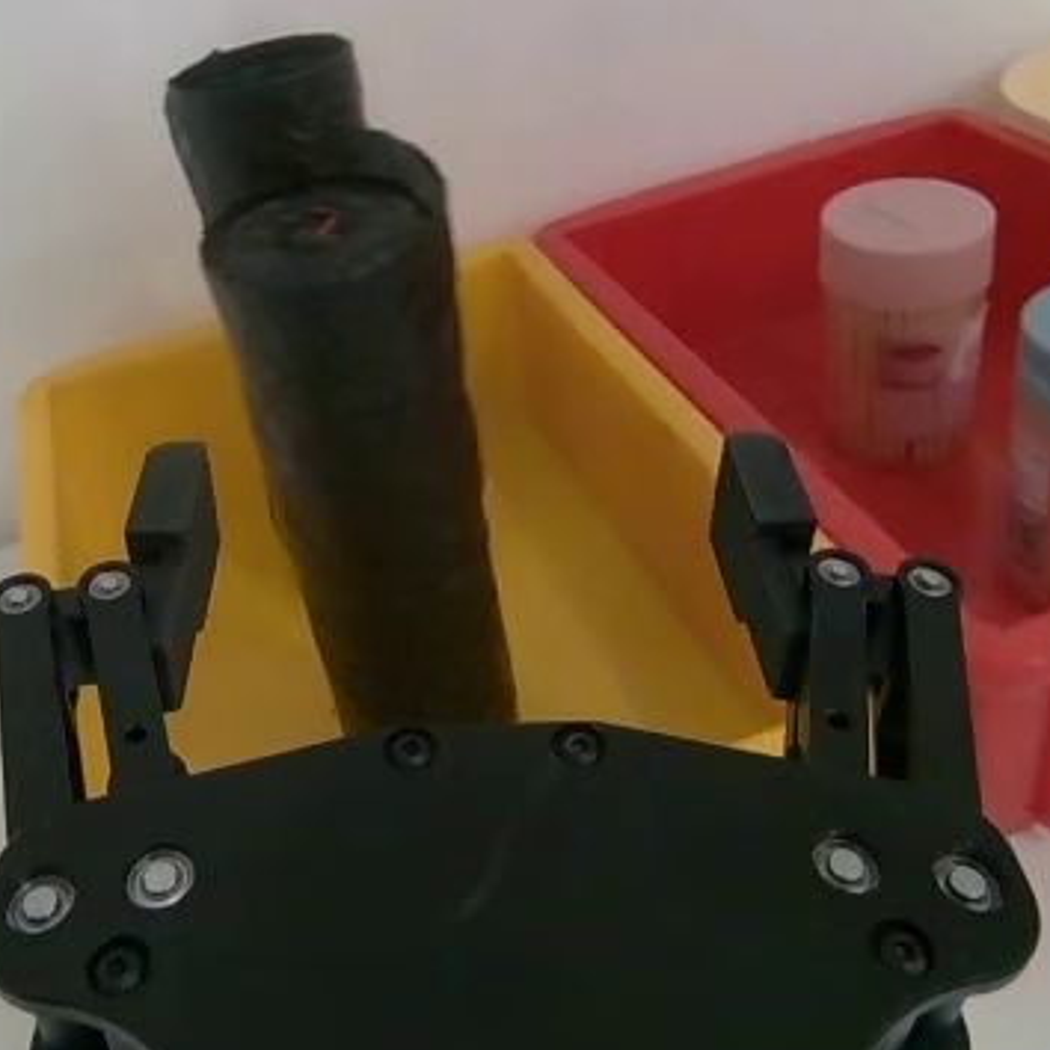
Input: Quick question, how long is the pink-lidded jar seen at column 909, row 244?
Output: Looks like 9.4 cm.
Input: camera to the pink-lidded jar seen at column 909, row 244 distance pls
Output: The depth is 34.8 cm.
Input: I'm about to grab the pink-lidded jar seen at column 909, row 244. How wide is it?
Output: It measures about 4.6 cm.
